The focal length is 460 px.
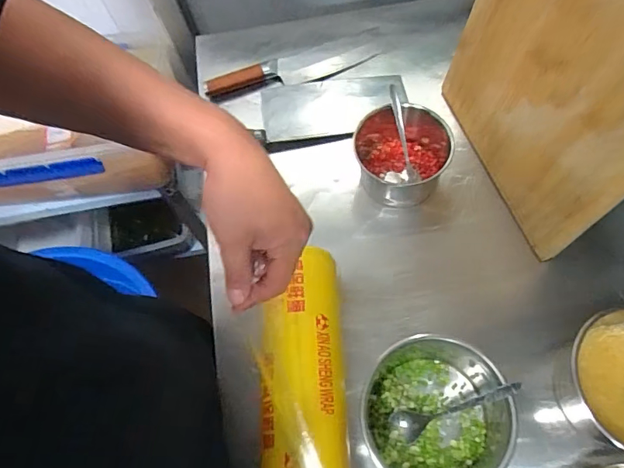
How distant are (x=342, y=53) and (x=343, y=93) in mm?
104

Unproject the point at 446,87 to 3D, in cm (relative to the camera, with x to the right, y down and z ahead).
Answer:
(21.3, -23.0, 71.1)

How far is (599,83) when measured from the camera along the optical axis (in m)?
0.44

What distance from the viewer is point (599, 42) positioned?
422 millimetres

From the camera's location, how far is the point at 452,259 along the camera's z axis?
27.81 inches

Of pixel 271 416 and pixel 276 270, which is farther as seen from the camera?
pixel 271 416

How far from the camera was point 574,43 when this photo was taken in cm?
45.0

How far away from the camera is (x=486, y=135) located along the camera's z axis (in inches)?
24.89

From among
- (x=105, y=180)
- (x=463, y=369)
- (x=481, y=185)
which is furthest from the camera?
(x=105, y=180)

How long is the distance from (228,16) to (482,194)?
2.150 feet

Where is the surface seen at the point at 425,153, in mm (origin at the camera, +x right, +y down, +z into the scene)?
(169, -119, 671)

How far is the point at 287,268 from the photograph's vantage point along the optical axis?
0.36 metres

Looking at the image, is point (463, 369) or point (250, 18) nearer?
point (463, 369)

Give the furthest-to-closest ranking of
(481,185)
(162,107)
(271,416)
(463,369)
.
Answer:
(481,185) → (463,369) → (271,416) → (162,107)

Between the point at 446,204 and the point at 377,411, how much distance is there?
0.32 metres

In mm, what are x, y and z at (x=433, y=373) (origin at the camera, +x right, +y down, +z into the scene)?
(148, 169, 551)

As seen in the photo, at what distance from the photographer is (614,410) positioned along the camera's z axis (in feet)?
1.60

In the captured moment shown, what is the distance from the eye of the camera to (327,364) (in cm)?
49.8

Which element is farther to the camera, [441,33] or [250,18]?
[250,18]

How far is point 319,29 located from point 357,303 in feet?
1.64

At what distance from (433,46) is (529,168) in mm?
340

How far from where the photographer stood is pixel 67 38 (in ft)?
1.16

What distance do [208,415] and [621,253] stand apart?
613 millimetres
